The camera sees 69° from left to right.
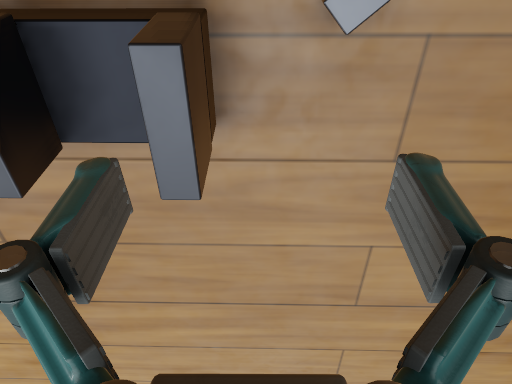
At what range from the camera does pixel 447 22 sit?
286 mm

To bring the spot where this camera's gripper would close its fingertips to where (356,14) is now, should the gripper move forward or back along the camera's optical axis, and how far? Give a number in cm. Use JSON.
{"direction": "forward", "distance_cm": 12.0}

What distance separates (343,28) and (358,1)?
0.019 meters

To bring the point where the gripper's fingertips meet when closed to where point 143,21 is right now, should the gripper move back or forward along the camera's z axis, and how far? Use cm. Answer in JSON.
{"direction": "forward", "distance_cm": 12.2}

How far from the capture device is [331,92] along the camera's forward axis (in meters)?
0.324

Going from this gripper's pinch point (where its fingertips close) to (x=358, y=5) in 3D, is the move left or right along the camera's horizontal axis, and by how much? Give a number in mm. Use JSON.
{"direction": "right", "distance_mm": 69}

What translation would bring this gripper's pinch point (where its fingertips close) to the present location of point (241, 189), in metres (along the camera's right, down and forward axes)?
(-0.016, 0.001, 0.256)

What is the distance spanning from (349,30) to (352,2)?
0.018m

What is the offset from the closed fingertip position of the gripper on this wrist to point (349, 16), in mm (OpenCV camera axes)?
(64, -118, 121)

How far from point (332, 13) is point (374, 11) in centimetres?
2.9

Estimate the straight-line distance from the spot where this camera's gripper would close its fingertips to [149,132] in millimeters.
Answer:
122

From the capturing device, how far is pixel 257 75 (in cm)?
31.6

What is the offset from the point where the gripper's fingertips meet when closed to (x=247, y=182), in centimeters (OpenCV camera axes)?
(-0.9, -0.6, 25.0)

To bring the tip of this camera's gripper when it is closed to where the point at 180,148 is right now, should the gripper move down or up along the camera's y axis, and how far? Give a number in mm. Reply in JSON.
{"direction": "up", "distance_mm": 24}

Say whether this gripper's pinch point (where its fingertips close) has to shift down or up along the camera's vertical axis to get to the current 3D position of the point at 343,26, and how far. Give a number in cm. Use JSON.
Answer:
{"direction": "up", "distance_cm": 11.3}

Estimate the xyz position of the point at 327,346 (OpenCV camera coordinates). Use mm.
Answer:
(113, 243, 585)

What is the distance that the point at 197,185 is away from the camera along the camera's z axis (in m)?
0.258

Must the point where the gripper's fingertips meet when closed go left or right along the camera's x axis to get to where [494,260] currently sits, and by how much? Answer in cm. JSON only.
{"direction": "right", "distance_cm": 5.6}

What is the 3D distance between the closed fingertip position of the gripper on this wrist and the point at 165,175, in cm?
13.2

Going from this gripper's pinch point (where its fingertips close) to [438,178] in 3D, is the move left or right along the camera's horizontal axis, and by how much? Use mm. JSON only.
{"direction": "right", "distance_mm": 56}
